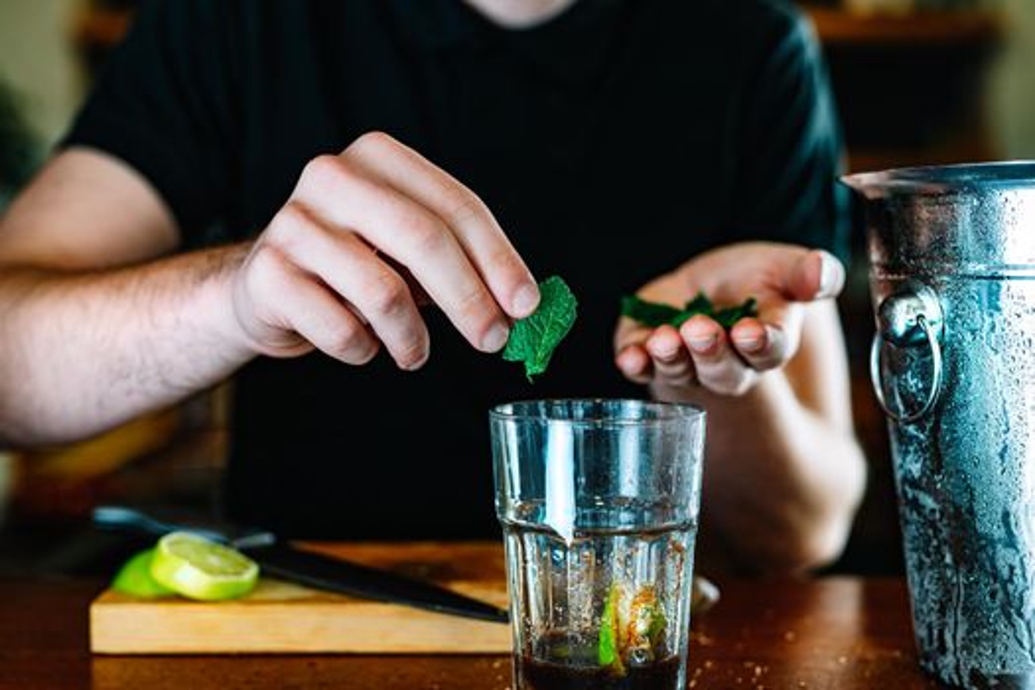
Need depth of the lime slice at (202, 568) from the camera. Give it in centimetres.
96.8 centimetres
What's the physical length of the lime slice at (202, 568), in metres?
0.049 metres
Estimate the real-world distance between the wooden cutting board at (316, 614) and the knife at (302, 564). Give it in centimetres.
4.9 centimetres
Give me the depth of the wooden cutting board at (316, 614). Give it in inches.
37.5 inches
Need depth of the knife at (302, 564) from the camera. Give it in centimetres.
99.7 centimetres
